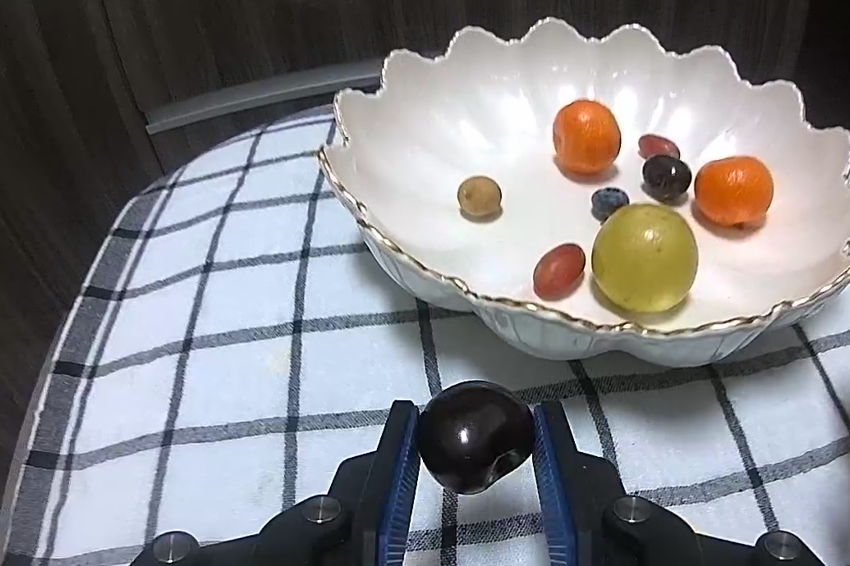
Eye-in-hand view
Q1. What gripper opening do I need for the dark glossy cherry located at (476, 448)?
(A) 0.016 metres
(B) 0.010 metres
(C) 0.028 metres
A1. C

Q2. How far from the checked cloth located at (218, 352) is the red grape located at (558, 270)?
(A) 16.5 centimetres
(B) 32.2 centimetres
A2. A

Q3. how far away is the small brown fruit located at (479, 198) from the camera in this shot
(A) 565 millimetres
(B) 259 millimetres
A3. B

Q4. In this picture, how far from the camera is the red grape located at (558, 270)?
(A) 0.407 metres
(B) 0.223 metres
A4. B

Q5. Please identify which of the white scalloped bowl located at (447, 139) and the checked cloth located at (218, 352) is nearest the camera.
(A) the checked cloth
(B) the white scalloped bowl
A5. A

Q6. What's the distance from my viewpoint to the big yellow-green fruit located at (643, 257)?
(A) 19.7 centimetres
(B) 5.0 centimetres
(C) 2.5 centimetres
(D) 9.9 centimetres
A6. A

